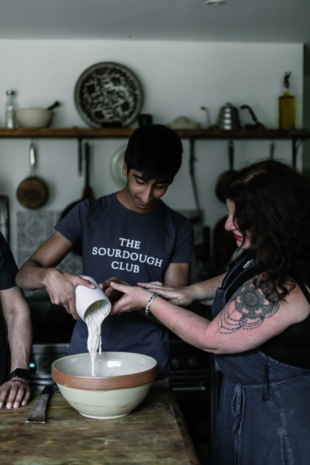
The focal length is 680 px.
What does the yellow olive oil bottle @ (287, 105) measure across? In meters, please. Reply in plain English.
Width-wise, the yellow olive oil bottle @ (287, 105) comes in at 0.084 meters.
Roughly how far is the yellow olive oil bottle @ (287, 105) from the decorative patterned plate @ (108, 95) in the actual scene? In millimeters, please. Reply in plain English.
The yellow olive oil bottle @ (287, 105) and the decorative patterned plate @ (108, 95) sit about 953 millimeters from each other.
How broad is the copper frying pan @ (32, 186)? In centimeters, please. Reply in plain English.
In reality, the copper frying pan @ (32, 186) is 15.3 centimeters wide.
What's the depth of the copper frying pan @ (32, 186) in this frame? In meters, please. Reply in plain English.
The distance between the lens and the copper frying pan @ (32, 186) is 3.562 meters.
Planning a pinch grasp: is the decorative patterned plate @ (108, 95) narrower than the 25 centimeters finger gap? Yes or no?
no
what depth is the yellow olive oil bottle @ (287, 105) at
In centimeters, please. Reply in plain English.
Relative to the camera, the yellow olive oil bottle @ (287, 105) sits at a depth of 364.8 centimeters.
